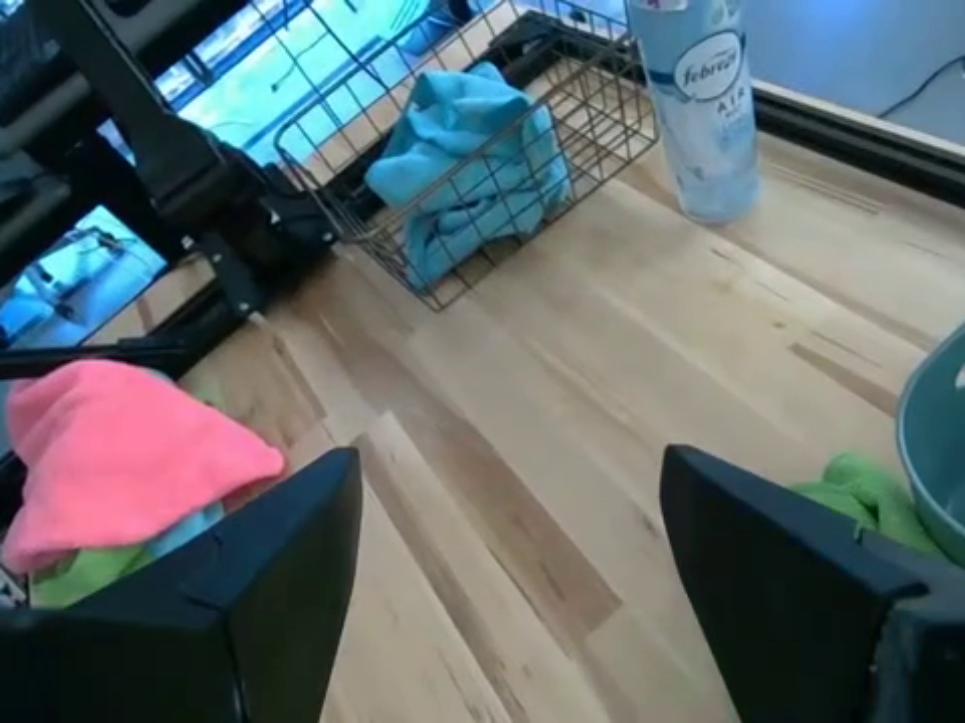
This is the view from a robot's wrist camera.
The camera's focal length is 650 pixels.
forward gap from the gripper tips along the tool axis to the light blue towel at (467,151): 429 mm
